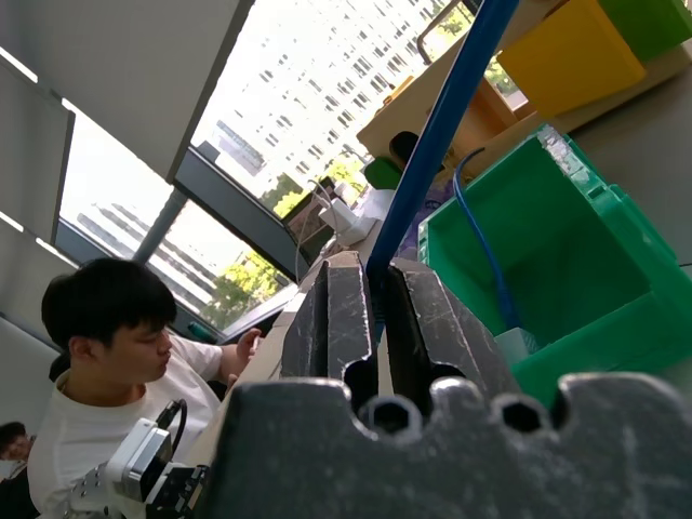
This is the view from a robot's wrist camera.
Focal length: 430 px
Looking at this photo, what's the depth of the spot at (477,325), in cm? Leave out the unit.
7.5
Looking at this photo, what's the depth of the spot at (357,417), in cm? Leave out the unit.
6.3
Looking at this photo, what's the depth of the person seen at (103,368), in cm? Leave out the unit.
76.5
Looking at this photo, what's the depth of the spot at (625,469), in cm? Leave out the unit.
5.0
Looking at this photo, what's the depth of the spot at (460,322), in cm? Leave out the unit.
7.5
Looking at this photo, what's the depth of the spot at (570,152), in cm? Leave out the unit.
25.5
